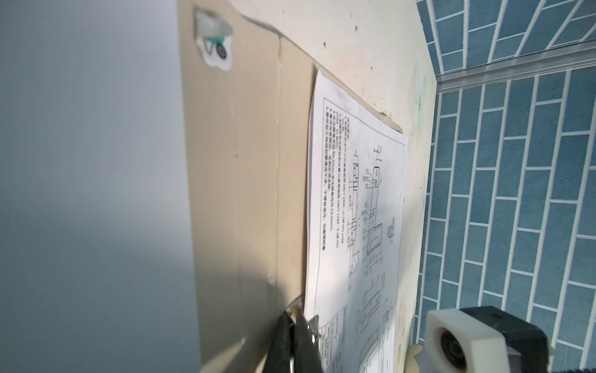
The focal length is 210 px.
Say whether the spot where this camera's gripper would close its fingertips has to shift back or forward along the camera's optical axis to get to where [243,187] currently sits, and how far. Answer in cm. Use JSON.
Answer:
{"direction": "back", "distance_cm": 2.2}

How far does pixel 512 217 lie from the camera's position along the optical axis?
0.480m

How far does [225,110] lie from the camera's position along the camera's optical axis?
0.064m

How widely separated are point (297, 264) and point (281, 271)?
1.1 centimetres

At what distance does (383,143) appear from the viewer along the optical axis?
0.629ft

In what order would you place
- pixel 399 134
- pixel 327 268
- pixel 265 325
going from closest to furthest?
pixel 265 325 < pixel 327 268 < pixel 399 134

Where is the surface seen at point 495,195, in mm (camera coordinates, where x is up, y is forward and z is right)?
(16, 497, 492)

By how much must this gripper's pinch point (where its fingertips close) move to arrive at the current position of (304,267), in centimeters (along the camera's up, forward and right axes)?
(2.0, 1.3, 0.8)

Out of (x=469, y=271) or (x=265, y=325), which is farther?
(x=469, y=271)

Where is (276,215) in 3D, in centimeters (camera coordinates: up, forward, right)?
(-0.5, 8.6, -0.6)

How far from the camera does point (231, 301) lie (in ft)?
0.237

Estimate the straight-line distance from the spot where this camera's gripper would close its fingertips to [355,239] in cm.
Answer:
7.9

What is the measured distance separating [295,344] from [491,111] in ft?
2.228

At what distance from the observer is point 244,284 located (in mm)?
76

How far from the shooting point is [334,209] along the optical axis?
12.2 cm

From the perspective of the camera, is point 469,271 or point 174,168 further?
point 469,271

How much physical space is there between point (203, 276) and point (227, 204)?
0.070 feet

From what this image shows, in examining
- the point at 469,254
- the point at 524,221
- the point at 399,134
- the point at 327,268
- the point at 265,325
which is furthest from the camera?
the point at 469,254

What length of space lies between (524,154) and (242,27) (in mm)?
671

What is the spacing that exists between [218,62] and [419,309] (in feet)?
2.509

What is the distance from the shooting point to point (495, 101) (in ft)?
1.597

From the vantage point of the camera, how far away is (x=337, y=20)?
0.370ft

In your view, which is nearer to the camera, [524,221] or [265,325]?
[265,325]

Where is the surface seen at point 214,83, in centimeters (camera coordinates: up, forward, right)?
(3.3, 6.1, -2.2)

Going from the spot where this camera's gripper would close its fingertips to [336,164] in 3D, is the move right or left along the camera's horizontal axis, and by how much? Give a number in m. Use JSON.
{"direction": "right", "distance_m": 0.027}

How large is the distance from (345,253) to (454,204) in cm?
56.7

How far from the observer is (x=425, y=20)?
1.095 feet
